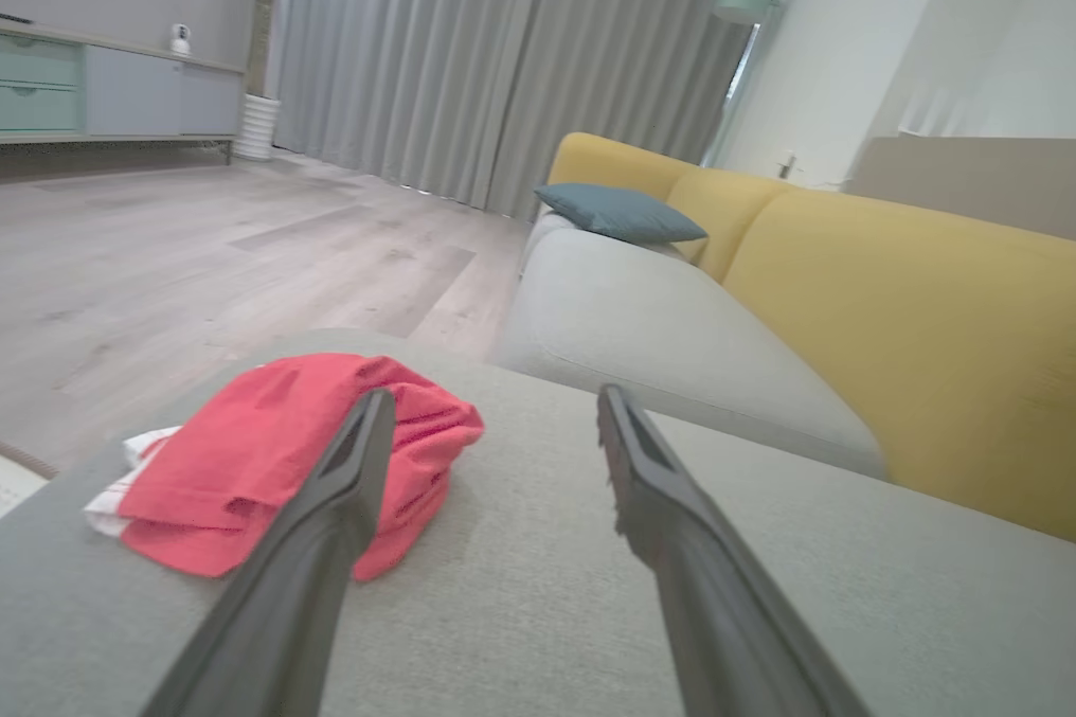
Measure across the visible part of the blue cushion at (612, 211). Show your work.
Real size: about 64.5 cm
Edges: (535, 190), (707, 237)
Apparent size = sqrt((707 - 535)^2 + (237 - 190)^2) = 178 px
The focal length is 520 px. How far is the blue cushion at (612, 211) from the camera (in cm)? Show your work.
Depth = focal length * real size / apparent size = 520 * 64.5 / 178 = 188.4 cm
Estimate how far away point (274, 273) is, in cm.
158.5
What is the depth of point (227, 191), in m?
2.311
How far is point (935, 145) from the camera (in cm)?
132.7
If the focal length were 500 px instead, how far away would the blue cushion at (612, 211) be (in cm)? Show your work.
Depth = focal length * real size / apparent size = 500 * 64.5 / 178 = 181.2 cm
